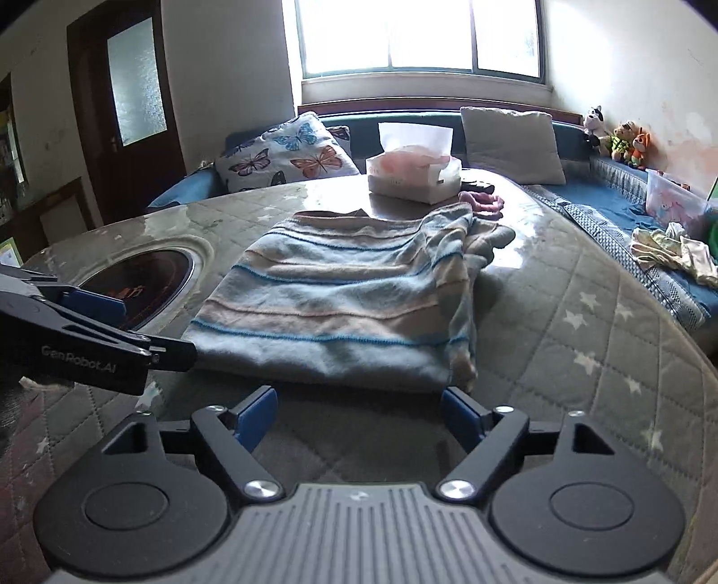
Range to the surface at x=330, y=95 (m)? ~2.085 m
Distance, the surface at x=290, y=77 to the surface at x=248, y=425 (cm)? ~205.4 cm
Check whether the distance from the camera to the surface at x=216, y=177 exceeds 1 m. yes
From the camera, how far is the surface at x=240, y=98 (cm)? ~160.0 cm
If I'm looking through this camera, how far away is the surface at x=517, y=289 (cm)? ~26.3 cm
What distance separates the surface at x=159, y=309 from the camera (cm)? ~29.4 cm
